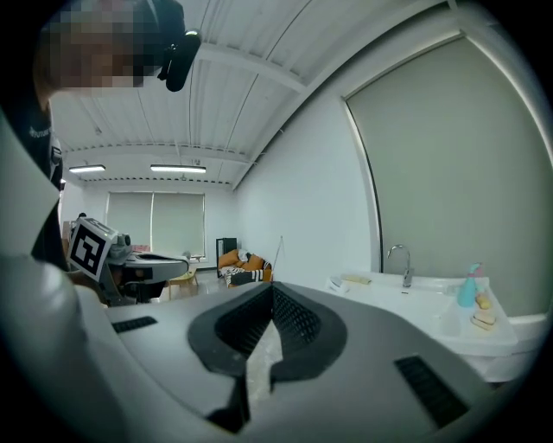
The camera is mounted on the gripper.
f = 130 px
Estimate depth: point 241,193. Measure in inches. Looks like 145.1 in.
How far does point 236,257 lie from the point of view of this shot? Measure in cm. 292.2 cm, roughly.
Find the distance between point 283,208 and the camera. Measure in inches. Depth: 71.7 in.
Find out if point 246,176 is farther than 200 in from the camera No.
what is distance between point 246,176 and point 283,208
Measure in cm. About 199.8 cm.
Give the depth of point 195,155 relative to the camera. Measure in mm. Point 195,155 sits about 2122 mm away.
